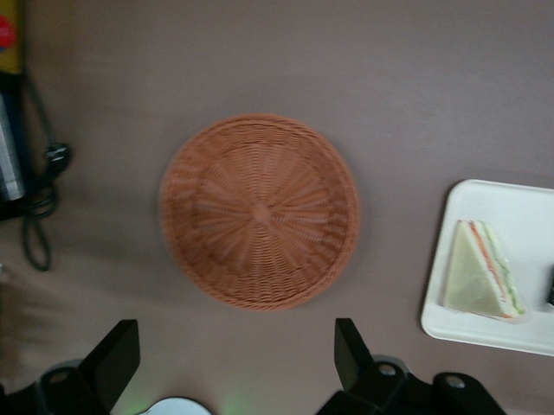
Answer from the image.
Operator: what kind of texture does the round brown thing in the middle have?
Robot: woven wicker, radiating from the center
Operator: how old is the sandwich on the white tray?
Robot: can't tell how old it is from a photo.
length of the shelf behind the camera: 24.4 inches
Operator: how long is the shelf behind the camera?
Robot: the shelf behind the camera is 24.4 inches long.
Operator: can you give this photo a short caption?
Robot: overhead view of a tabletop with gripper fingers
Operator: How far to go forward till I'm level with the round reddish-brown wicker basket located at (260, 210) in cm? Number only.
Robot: 37.1
